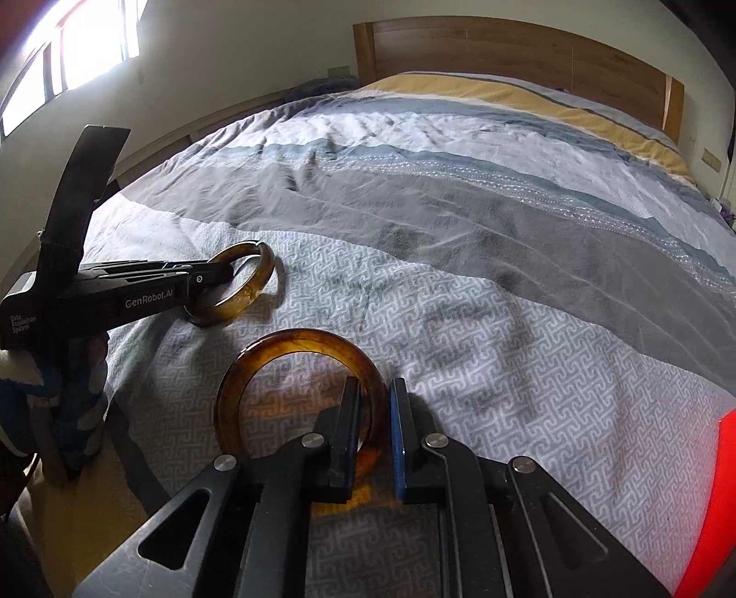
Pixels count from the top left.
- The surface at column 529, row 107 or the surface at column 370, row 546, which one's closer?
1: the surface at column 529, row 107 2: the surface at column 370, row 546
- 2
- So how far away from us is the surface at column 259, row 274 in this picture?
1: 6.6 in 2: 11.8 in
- 1
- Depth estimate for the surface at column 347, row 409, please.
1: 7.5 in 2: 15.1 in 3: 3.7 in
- 3
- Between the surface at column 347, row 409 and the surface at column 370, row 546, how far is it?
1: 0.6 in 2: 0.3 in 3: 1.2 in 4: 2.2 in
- 4
